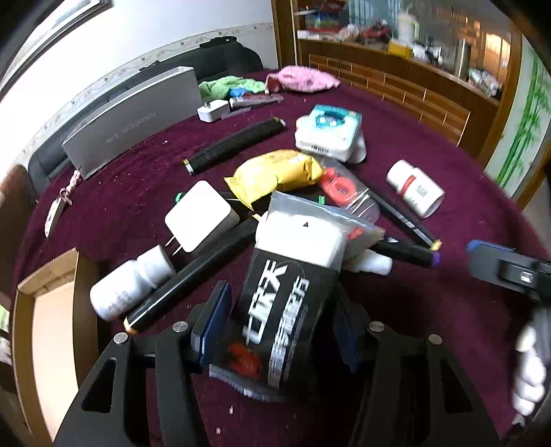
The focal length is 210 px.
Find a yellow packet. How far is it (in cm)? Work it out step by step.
Pixel: (286, 170)
Endpoints: (232, 192), (313, 158)
Apparent size = sqrt((313 - 232)**2 + (192 - 158)**2) = 88 px
Actual size ~ 7.7 cm
Distance from the camera = focal length * actual size / apparent size = 210 * 7.7 / 88 = 18.4 cm
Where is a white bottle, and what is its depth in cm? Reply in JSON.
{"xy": [127, 286], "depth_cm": 12.8}
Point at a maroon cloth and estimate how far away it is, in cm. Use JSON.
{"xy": [115, 216], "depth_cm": 21.0}
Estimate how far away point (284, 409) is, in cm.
9.9
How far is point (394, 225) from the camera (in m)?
0.17
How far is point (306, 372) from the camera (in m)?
0.08
